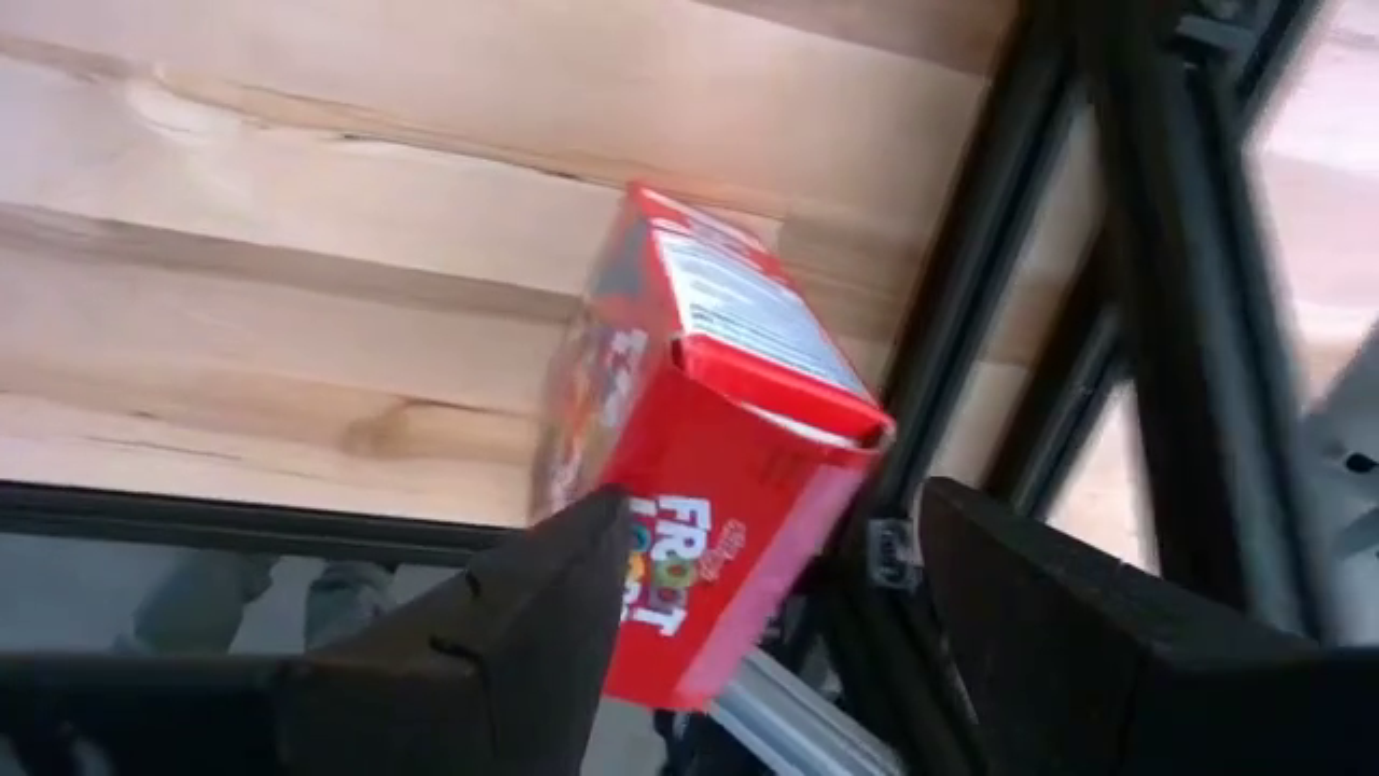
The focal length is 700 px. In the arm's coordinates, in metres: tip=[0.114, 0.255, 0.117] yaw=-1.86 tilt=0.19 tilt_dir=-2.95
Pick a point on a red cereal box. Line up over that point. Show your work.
Red cereal box: at (712, 451)
Going straight down, the gripper lands at: (761, 480)
Offset right in the image ≈ -0.008 m
Offset up in the image ≈ 0.006 m
Image right, in the arm's axes = (cos(yaw), sin(yaw)) = (cos(-1.86), sin(-1.86)) = (-0.285, -0.958)
Image up, in the arm's axes = (-sin(yaw), cos(yaw)) = (0.958, -0.285)
Move = offset right × image right + offset up × image up = -0.008 × (-0.285, -0.958) + 0.006 × (0.958, -0.285) = (0.008, 0.006) m
Target = tip + move = (0.114, 0.255) + (0.008, 0.006) = (0.122, 0.261) m
Distance to move = √(0.008² + 0.006²) = 0.010 m
Already lined up (within 0.02 m)? 0.010 < 0.02, so yes
